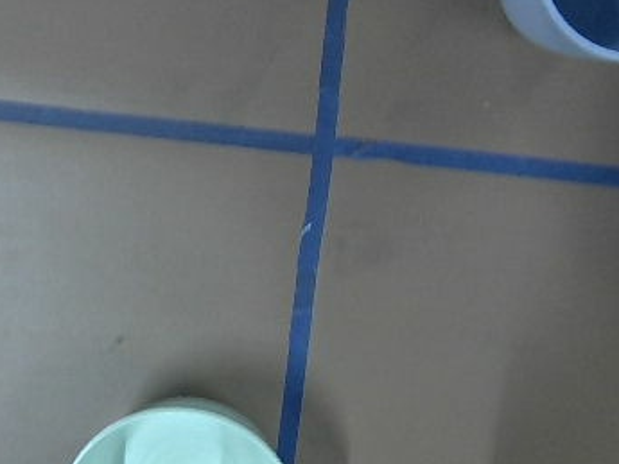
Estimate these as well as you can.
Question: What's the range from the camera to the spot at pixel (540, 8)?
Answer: 314 millimetres

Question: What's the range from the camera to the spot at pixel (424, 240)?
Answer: 420 millimetres

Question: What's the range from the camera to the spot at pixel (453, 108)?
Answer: 410 millimetres

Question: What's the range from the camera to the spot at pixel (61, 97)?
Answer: 406 millimetres

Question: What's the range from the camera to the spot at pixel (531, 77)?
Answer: 408 millimetres

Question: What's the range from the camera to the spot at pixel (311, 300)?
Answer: 425 millimetres

